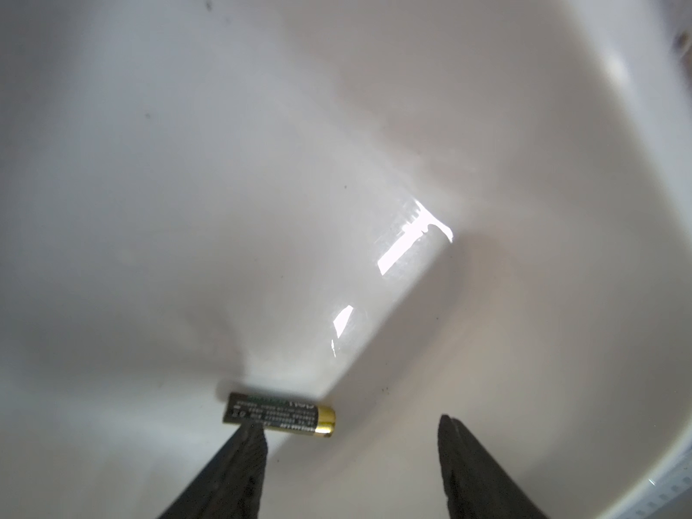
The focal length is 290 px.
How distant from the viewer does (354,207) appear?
0.305 feet

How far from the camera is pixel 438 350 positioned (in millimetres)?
125

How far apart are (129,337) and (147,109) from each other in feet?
0.219

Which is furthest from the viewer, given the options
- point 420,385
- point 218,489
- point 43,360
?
point 420,385

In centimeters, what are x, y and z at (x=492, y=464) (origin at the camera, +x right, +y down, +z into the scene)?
(3.6, 4.7, 6.9)

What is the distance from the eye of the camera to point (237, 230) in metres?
0.089

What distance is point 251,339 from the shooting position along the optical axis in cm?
10.6

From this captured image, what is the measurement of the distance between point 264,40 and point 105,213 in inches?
2.35

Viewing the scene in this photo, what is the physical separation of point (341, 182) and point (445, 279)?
0.054 m

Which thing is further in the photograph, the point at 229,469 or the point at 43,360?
the point at 43,360

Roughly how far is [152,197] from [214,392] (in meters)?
0.072

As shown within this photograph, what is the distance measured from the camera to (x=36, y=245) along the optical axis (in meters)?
0.081

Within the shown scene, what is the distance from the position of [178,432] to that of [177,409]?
1.3cm

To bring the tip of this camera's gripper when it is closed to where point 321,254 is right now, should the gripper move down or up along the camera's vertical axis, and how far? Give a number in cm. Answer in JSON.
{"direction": "up", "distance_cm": 5.5}

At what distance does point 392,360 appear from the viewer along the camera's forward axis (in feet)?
0.405

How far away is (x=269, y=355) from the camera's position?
110mm

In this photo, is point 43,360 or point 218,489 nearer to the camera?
point 218,489

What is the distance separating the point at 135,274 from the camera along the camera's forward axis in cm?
8.9

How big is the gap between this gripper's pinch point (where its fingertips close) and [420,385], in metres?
0.049

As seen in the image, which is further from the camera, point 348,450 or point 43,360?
point 348,450

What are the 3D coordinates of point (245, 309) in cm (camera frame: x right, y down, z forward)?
(-3.4, 1.7, 10.1)

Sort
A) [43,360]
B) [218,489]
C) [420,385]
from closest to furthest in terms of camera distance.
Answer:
[218,489], [43,360], [420,385]

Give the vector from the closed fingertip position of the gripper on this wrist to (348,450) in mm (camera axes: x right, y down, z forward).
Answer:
(-1, 34, 47)

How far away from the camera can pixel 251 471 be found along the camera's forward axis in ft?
0.265

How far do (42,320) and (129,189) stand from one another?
0.162ft

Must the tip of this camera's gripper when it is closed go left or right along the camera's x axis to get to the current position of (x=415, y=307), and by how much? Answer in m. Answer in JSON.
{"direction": "right", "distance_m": 0.025}

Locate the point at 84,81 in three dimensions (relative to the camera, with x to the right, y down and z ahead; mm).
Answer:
(-60, -38, 70)
